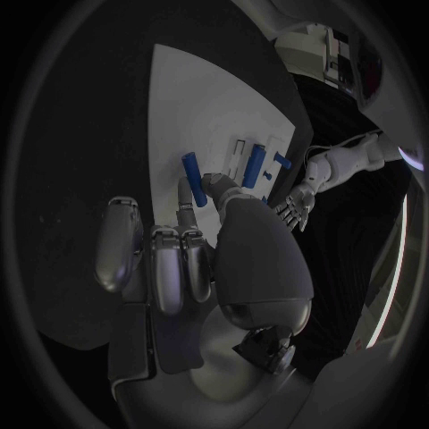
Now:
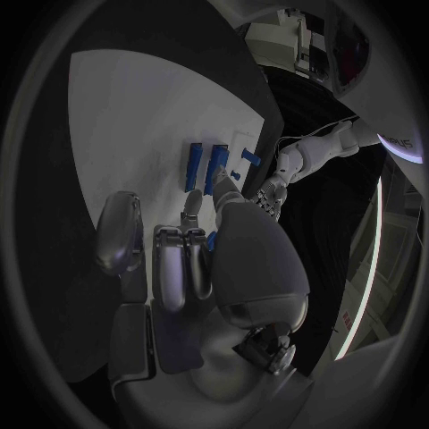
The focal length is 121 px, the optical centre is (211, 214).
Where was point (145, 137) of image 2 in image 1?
[202, 128]
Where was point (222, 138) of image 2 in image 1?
[260, 140]
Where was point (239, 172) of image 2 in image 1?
[271, 172]
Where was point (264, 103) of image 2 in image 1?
[295, 111]
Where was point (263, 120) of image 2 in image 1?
[294, 127]
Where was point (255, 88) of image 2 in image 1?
[287, 96]
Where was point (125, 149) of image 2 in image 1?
[186, 135]
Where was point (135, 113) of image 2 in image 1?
[197, 108]
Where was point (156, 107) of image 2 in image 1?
[213, 106]
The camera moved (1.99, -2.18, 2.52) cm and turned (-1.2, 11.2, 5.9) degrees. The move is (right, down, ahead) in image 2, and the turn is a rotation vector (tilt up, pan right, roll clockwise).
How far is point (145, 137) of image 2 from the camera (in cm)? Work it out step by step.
Match in image 1: (202, 128)
Lens distortion: too large to triangulate
Depth by eye ≈ 9.6 cm
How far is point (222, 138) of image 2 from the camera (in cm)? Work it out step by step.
Match in image 1: (260, 140)
Lens distortion: too large to triangulate
Depth by eye ≈ 19.3 cm
